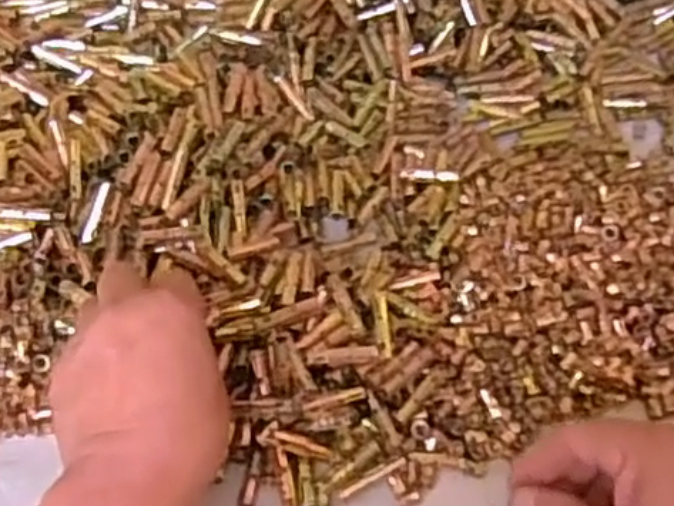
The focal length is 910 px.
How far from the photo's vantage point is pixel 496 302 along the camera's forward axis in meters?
0.559

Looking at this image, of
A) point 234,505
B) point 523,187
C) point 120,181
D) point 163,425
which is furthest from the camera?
point 523,187

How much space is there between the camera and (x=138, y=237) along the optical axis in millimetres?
541

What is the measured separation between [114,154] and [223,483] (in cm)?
21.9

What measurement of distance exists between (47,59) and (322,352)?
1.042 ft

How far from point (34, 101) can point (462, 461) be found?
1.230 feet

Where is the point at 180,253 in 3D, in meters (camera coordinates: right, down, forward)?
(-0.095, -0.001, 0.543)

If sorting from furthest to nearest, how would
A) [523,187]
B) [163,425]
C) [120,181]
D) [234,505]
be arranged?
1. [523,187]
2. [120,181]
3. [234,505]
4. [163,425]

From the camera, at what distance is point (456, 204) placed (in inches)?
24.19

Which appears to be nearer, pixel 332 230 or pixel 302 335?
pixel 302 335

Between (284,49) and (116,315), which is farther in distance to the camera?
(284,49)

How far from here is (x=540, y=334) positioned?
0.551m

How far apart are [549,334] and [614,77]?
0.898 ft

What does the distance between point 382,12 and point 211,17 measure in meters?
0.131

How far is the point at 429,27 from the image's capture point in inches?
27.03

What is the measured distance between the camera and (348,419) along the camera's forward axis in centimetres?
50.2

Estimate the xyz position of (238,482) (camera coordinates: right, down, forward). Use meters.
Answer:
(-0.053, 0.120, 0.491)

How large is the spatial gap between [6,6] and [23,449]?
0.374 meters

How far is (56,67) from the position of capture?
65.0 cm

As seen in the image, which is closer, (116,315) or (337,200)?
(116,315)

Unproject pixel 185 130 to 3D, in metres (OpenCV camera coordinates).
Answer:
(-0.101, -0.081, 0.590)

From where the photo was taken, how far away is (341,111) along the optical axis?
0.644 m

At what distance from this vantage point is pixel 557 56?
72.7 centimetres
